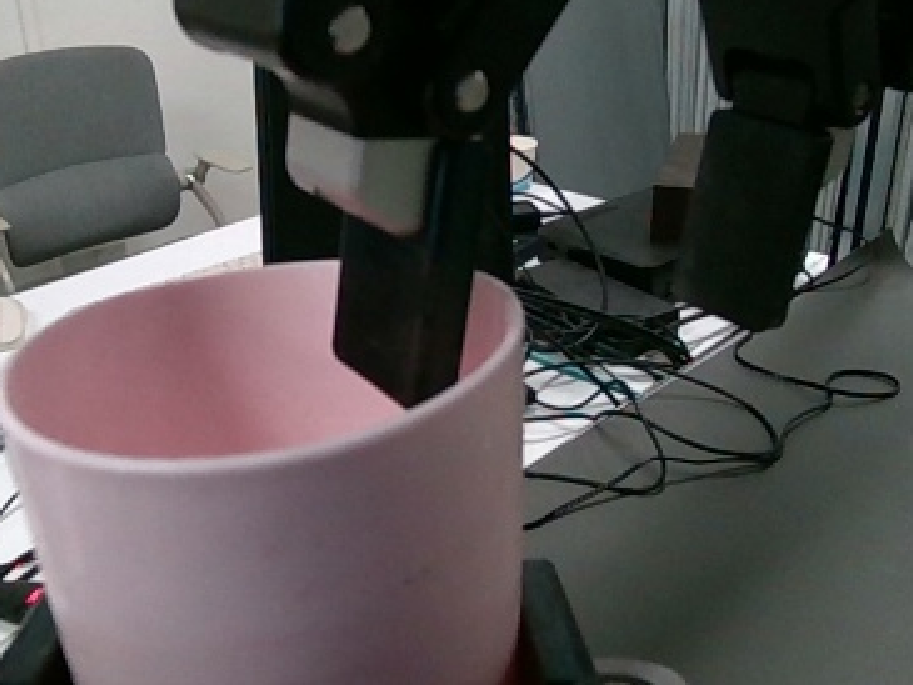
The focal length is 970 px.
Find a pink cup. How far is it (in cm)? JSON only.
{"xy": [278, 551], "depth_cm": 9.3}
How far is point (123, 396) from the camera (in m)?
0.14
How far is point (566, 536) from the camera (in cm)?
71.0
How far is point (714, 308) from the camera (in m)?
0.23
